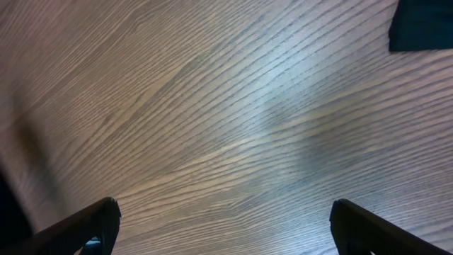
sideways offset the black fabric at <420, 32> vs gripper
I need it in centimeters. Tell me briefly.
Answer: About 18.4 cm to the right.
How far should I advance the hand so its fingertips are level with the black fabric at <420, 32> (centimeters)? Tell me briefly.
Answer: That'd be 16.2 cm.
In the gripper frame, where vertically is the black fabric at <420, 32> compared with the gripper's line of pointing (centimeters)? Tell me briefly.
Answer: Moving 6.3 cm up aligns it.
